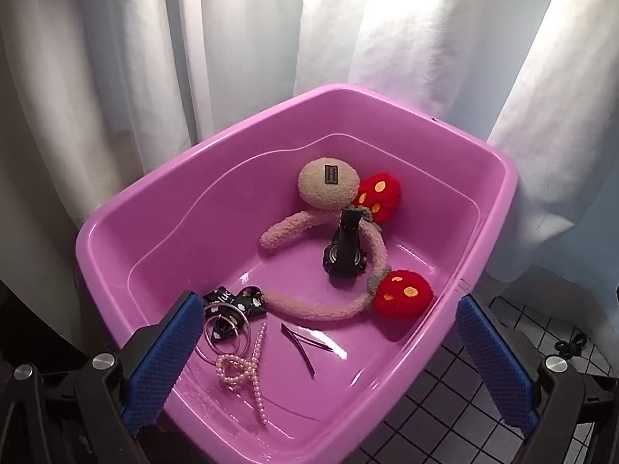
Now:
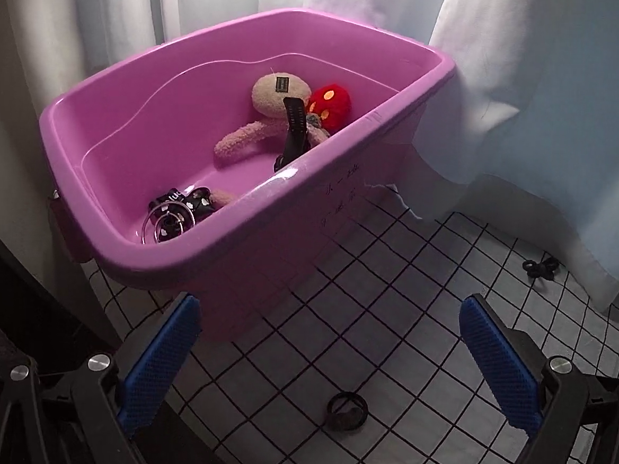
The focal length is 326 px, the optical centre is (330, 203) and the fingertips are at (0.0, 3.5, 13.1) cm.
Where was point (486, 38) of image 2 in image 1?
[554, 154]
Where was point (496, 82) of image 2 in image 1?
[557, 197]
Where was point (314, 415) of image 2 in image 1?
out of view
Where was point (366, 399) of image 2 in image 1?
out of view
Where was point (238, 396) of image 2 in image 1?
out of view
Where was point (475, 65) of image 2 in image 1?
[538, 177]
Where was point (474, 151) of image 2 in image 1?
[525, 255]
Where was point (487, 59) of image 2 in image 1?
[552, 174]
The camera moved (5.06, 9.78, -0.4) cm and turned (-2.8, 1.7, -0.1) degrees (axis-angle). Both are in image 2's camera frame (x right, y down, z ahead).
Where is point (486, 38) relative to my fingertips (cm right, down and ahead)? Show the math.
In image 1: (554, 154)
Lens distortion: too large to triangulate
Depth by eye ~ 25.1 cm
Right of the camera ~ 14.6 cm
Down from the camera ~ -15.4 cm
Offset = (right, down, depth) - fingertips = (14.6, -15.4, 25.1) - (0.0, 3.5, 13.1) = (14.6, -18.9, 12.0) cm
If I closed now, would that point be between the fingertips? no
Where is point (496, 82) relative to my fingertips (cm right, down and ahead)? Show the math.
In image 1: (557, 197)
Lens distortion: too large to triangulate
Depth by eye ~ 26.7 cm
Right of the camera ~ 15.9 cm
Down from the camera ~ -11.6 cm
Offset = (right, down, depth) - fingertips = (15.9, -11.6, 26.7) - (0.0, 3.5, 13.1) = (15.9, -15.1, 13.6) cm
If I closed now, would that point be between the fingertips? no
